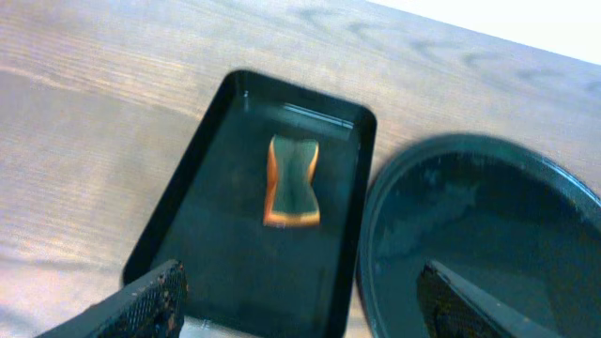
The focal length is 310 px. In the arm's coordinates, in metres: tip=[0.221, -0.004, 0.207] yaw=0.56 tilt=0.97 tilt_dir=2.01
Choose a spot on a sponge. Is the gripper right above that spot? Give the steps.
Sponge: pixel (292, 181)
Going straight down, the gripper lands at: (258, 315)
Offset right in the picture ≈ 0.024 m
Offset up in the picture ≈ 0.124 m
Picture right, in the arm's axes = (cos(yaw), sin(yaw)) = (cos(0.56), sin(0.56)) = (0.847, 0.531)
Picture up, in the arm's axes = (-sin(yaw), cos(yaw)) = (-0.531, 0.847)
Move = offset right * picture right + offset up * picture up = 0.024 * (0.847, 0.531) + 0.124 * (-0.531, 0.847) = (-0.046, 0.118) m
Target = tip + move = (0.221, -0.004) + (-0.046, 0.118) = (0.175, 0.114) m
Distance to move = sqrt((-0.046)^2 + 0.118^2) = 0.127 m
Lined up (within 0.02 m)? 0.127 >= 0.02, so no
